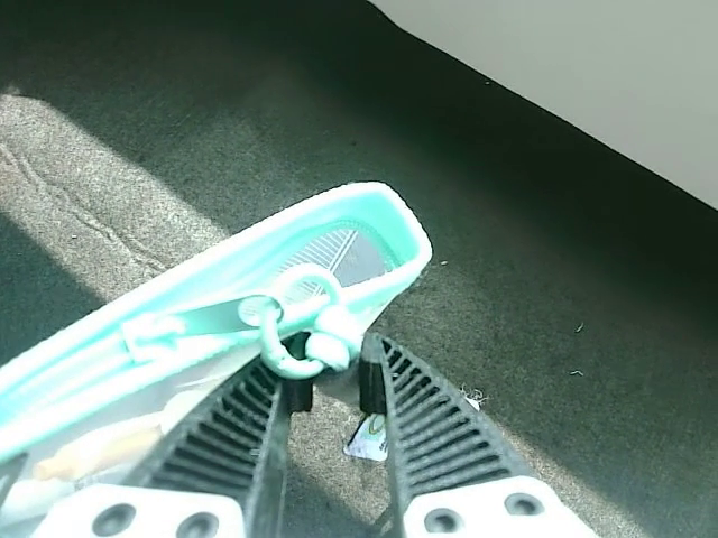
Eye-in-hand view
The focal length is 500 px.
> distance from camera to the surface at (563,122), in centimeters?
about 43.5 centimeters
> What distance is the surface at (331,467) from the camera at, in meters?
about 0.295 meters
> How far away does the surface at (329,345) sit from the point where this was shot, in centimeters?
about 11.5 centimeters
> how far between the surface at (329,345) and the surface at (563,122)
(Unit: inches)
about 15.4 inches
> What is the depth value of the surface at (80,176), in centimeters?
about 37.3 centimeters
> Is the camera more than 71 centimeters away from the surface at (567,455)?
no
